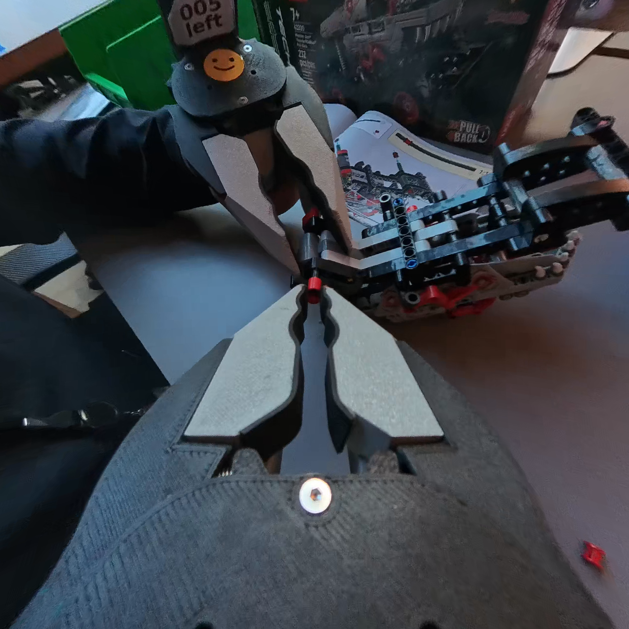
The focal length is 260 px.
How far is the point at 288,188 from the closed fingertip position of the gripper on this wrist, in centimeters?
11.1

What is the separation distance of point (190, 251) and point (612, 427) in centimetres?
37.1

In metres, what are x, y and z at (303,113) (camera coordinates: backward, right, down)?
(-0.171, -0.007, -0.130)

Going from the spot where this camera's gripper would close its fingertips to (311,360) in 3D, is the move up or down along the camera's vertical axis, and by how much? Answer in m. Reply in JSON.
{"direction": "down", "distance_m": 0.051}

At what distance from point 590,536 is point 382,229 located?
203mm

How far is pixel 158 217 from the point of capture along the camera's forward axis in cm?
31.9

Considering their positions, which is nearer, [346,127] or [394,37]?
[394,37]

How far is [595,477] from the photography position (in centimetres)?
15.0

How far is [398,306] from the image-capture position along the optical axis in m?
0.17

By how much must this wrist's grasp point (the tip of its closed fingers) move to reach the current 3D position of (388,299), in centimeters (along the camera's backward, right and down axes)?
(-2.0, 4.9, 0.4)

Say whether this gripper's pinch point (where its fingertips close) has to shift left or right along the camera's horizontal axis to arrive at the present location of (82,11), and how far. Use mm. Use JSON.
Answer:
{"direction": "left", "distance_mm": 481}

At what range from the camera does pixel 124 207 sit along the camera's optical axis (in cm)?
29.8

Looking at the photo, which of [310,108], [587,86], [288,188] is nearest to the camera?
[310,108]

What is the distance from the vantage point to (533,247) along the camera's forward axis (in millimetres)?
128

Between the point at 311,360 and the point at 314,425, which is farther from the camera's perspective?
the point at 311,360

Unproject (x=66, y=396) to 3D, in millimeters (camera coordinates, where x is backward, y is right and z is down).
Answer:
(-241, -227, 75)

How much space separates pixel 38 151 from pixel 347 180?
0.31 metres

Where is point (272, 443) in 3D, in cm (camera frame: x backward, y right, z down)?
(-7.0, -1.1, 3.4)

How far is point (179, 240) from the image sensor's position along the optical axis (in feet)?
1.00

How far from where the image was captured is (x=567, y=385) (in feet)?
0.56

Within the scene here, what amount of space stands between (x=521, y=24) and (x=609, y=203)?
0.18 metres

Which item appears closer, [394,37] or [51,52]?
[394,37]

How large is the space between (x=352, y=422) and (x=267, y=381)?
0.03m

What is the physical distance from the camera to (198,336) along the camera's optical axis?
244mm

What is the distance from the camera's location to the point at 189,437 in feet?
0.21

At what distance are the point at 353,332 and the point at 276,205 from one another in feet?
0.55

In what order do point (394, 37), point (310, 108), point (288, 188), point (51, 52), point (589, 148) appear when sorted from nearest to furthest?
point (589, 148) → point (310, 108) → point (288, 188) → point (394, 37) → point (51, 52)
